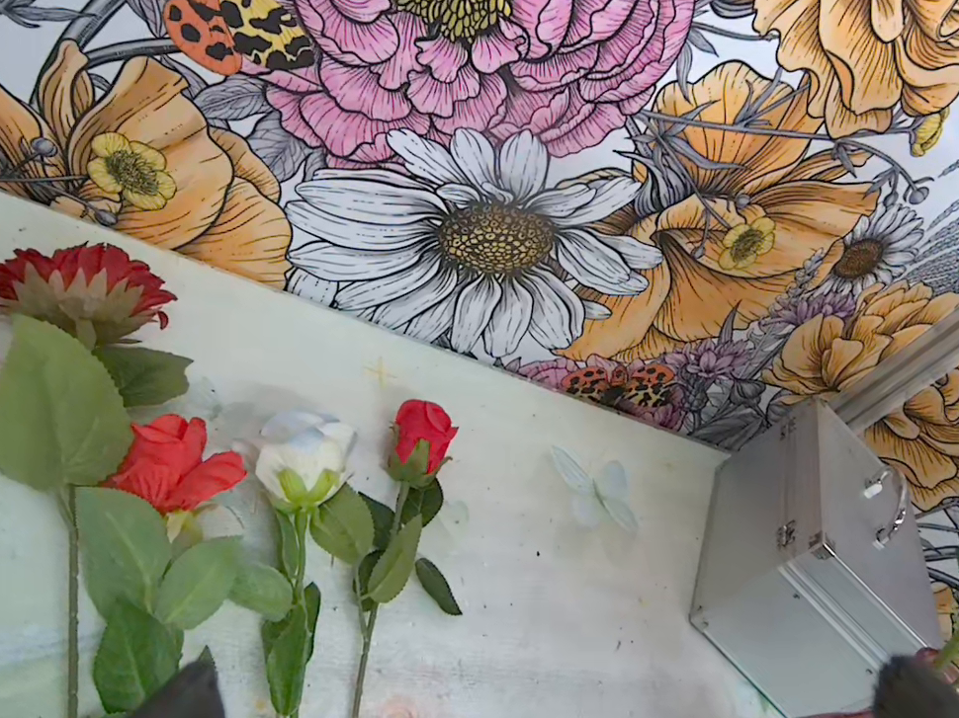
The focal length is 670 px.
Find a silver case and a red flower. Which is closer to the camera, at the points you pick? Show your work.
Silver case: pixel (812, 601), depth ≈ 59.9 cm
Red flower: pixel (166, 470), depth ≈ 37.7 cm
Compare the depths: 37.7 < 59.9
Closer to the camera: red flower
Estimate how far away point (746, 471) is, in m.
0.79
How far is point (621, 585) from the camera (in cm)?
63.1
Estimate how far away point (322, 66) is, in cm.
47.3
